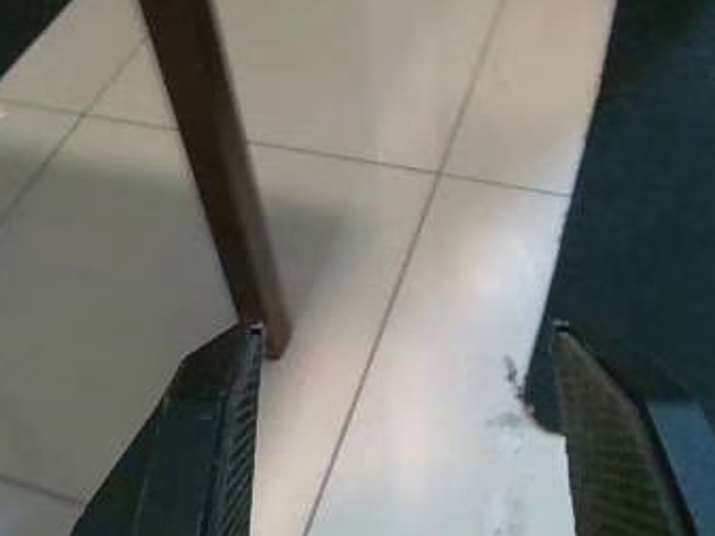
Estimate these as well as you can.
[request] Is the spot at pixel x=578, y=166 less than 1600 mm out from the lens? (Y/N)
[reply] Y
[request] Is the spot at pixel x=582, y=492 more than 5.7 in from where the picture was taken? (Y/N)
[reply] N
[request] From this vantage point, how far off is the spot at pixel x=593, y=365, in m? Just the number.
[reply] 0.098
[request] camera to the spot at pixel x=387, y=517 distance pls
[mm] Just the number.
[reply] 797
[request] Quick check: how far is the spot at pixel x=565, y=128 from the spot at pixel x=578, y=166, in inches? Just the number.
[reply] 2.9
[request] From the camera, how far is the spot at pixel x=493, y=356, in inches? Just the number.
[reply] 35.3
